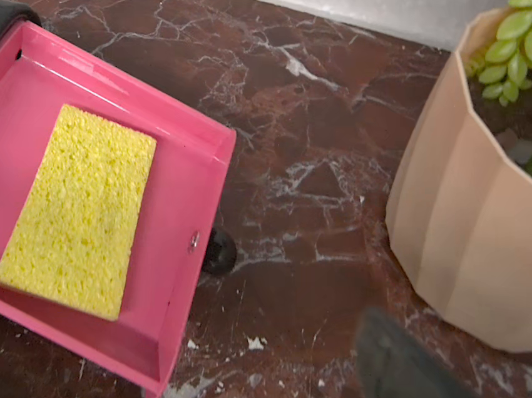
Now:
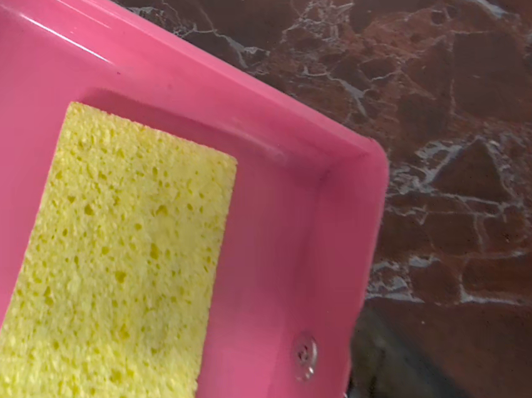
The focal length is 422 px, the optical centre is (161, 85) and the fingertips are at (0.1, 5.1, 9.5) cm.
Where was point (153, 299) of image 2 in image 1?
[106, 205]
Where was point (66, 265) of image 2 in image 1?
[58, 183]
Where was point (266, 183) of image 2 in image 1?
[174, 157]
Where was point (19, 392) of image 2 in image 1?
[30, 243]
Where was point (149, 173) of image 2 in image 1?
[105, 142]
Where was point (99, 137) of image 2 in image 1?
[78, 122]
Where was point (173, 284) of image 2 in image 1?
[117, 199]
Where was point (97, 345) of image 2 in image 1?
[74, 225]
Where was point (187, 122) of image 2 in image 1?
[128, 124]
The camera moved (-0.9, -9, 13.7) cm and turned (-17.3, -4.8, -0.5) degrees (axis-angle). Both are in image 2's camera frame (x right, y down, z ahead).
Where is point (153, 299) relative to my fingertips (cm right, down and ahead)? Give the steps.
Same point in image 1: (106, 205)
Lens distortion: small
Corrected for the turn = (106, 205) rotated by (17.3, 4.8, 0.5) degrees = (143, 74)
Parallax in y = 74 − 299 = -225 px
Pixels from centre = 74 − 85 = -11 px
Depth = (focal length × move down − pixels from centre × move ahead) / parallax = (422 × (-9) − (-11) × 13.7) / (-225) = (-3798 − (-150.7)) / (-225) = -3647.3 / (-225) = 16.2 cm
Right of the camera ≈ -0.3 cm
Down from the camera ≈ 7.7 cm
From the fingertips = (right, down, depth) − fingertips = (-0.3, 7.7, 16.2) − (0.1, 5.1, 9.5) = (-0.4, 2.6, 6.7) cm
Between the fingers? no
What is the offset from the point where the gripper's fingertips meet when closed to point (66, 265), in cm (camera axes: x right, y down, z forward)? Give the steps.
Same point in image 1: (58, 183)
Lens distortion: small
Corrected for the turn = (58, 183) rotated by (17.3, 4.8, 0.5) degrees = (97, 53)
Parallax in y = 53 − 265 = -212 px
Pixels from centre = 53 − 85 = -32 px
Depth = (focal length × move down − pixels from centre × move ahead) / parallax = (422 × (-9) − (-32) × 13.7) / (-212) = (-3798 − (-438.4)) / (-212) = -3359.6 / (-212) = 15.8 cm
Right of the camera ≈ -3.6 cm
Down from the camera ≈ 6.3 cm
From the fingertips = (right, down, depth) − fingertips = (-3.6, 6.3, 15.8) − (0.1, 5.1, 9.5) = (-3.7, 1.2, 6.3) cm
Between the fingers? no
